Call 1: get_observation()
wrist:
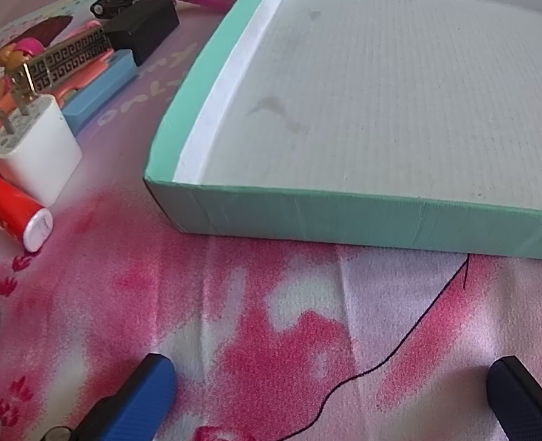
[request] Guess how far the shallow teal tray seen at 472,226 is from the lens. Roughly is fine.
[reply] 10 cm
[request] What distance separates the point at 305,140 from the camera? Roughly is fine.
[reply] 15 cm
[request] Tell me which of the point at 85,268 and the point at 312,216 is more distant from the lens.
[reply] the point at 85,268
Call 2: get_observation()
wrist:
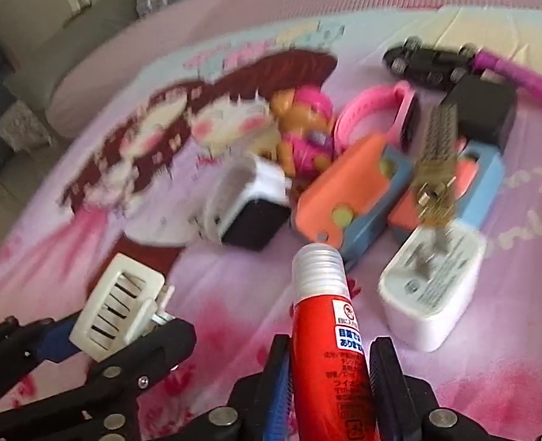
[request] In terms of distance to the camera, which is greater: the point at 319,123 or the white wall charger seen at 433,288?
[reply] the point at 319,123
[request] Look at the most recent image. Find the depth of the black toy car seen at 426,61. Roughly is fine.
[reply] 23 cm
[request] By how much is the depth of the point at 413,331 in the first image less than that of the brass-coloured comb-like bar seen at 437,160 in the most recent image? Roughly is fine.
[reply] 3 cm
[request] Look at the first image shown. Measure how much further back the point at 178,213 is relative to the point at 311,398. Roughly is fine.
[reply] 3 cm
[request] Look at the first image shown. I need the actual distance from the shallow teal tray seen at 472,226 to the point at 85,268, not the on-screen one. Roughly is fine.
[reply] 14 cm
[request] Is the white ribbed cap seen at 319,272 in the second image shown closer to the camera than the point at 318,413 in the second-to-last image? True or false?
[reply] false
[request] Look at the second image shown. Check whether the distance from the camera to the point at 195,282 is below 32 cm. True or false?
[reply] true
